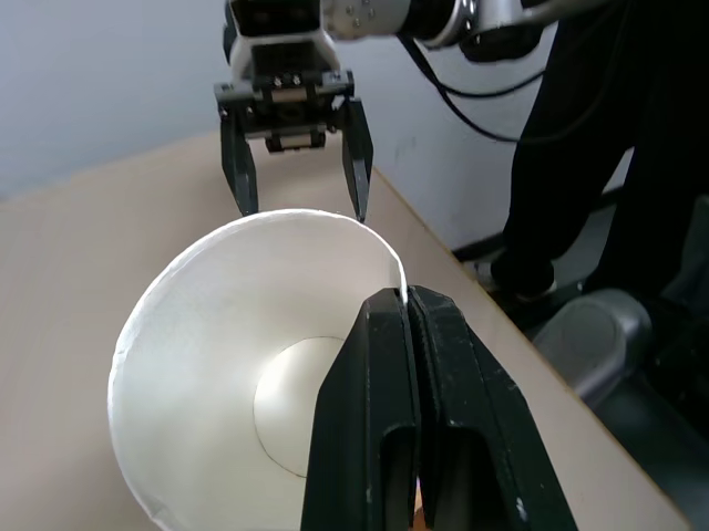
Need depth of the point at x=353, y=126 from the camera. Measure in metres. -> 0.259 metres
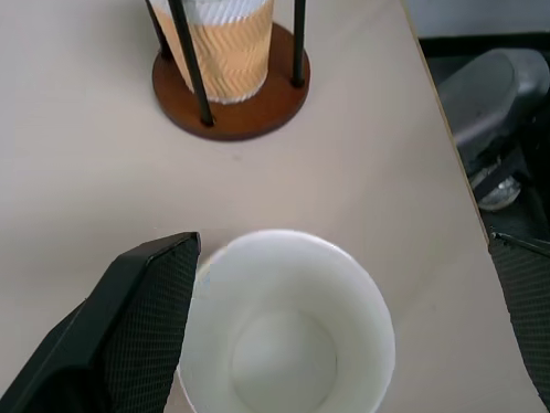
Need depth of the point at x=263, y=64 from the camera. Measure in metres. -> 0.264 metres
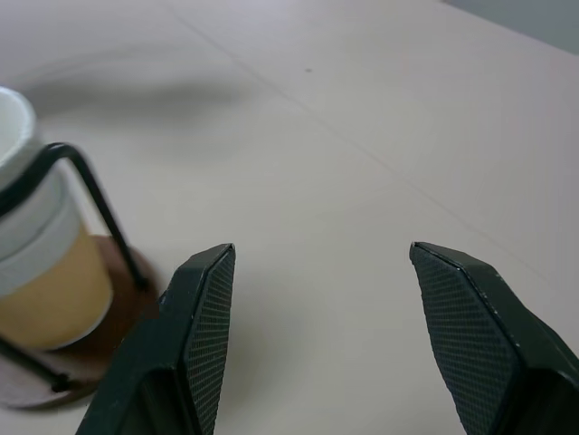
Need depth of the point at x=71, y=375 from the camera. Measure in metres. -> 0.183 metres
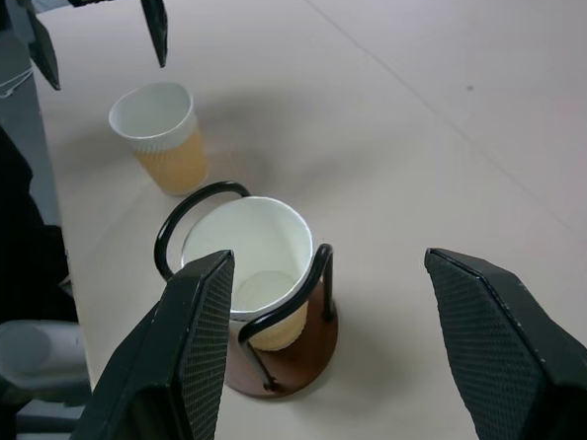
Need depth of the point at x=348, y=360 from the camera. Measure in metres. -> 0.279 metres
